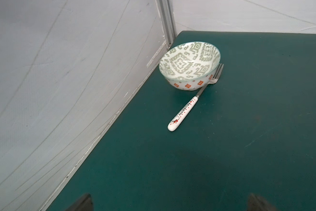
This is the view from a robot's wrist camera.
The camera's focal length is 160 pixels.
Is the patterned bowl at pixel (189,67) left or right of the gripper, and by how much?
Should be 4.0 cm to the right.

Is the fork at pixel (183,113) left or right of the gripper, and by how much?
Should be 2.0 cm to the right.

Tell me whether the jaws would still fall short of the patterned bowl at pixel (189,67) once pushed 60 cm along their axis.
no

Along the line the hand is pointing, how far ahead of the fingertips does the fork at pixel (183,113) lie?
That'd be 19.8 cm.

